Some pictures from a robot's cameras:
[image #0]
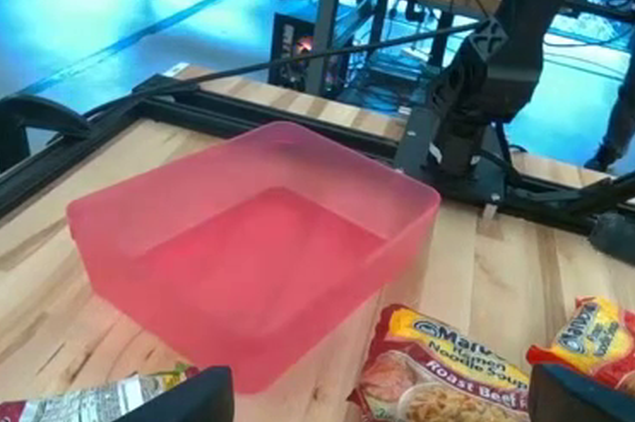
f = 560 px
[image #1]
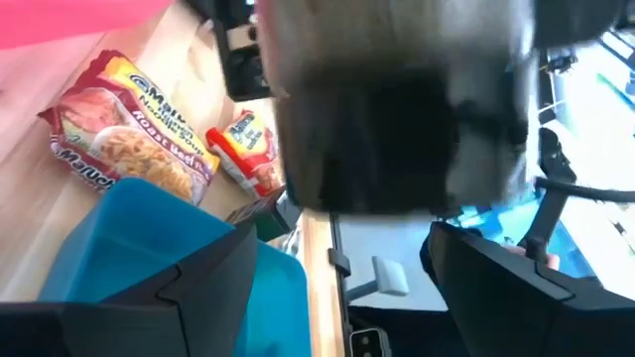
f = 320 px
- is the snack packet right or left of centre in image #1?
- Left
